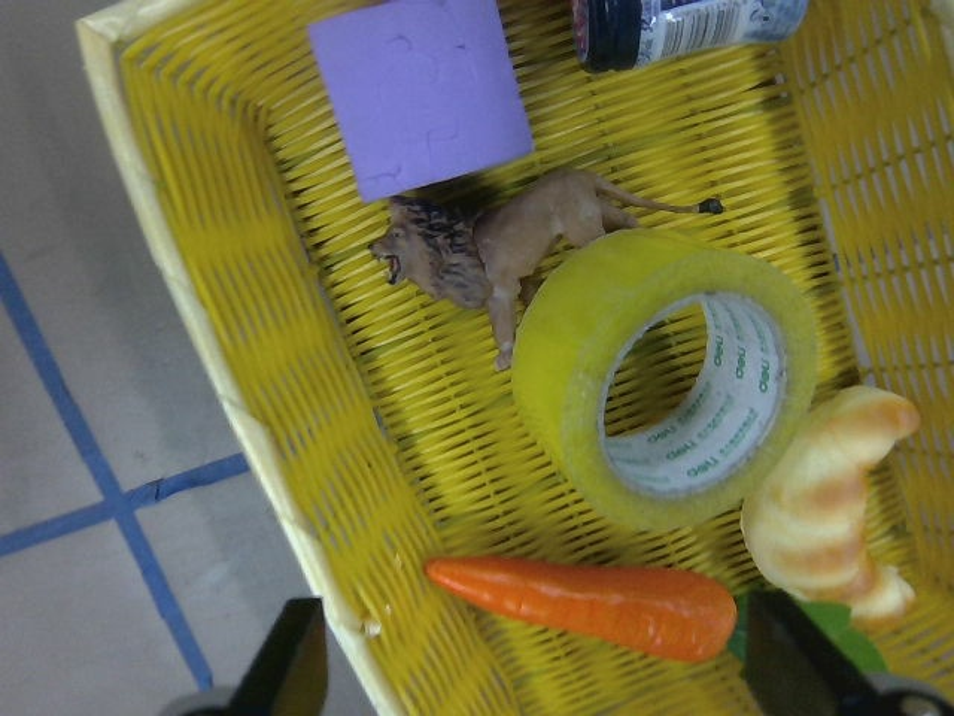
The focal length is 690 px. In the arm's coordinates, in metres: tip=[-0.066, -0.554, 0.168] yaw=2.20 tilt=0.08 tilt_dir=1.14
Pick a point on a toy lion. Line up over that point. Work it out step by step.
Toy lion: pixel (479, 264)
Going straight down, the gripper lands at: (494, 425)
Gap right in the image ≈ -0.007 m
Gap up in the image ≈ 0.076 m
Image right, in the arm's axes = (cos(yaw), sin(yaw)) = (cos(2.20), sin(2.20)) = (-0.589, 0.808)
Image up, in the arm's axes = (-sin(yaw), cos(yaw)) = (-0.808, -0.589)
Move = gap right × image right + gap up × image up = -0.007 × (-0.589, 0.808) + 0.076 × (-0.808, -0.589) = (-0.057, -0.050) m
New position = tip + move = (-0.066, -0.554) + (-0.057, -0.050) = (-0.123, -0.604) m
Distance to move = √((-0.057)² + (-0.050)²) = 0.076 m
Lined up before moving (within 0.02 m)? 0.076 ≥ 0.02, so no
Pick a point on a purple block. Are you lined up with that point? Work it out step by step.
Purple block: pixel (415, 70)
Going straight down, the gripper lands at: (494, 425)
Gap right in the image ≈ -0.028 m
Gap up in the image ≈ 0.140 m
Image right, in the arm's axes = (cos(yaw), sin(yaw)) = (cos(2.20), sin(2.20)) = (-0.589, 0.808)
Image up, in the arm's axes = (-sin(yaw), cos(yaw)) = (-0.808, -0.589)
Move = gap right × image right + gap up × image up = -0.028 × (-0.589, 0.808) + 0.140 × (-0.808, -0.589) = (-0.097, -0.105) m
New position = tip + move = (-0.066, -0.554) + (-0.097, -0.105) = (-0.163, -0.659) m
Distance to move = √((-0.097)² + (-0.105)²) = 0.143 m
Lined up (within 0.02 m)? 0.143 ≥ 0.02, so no
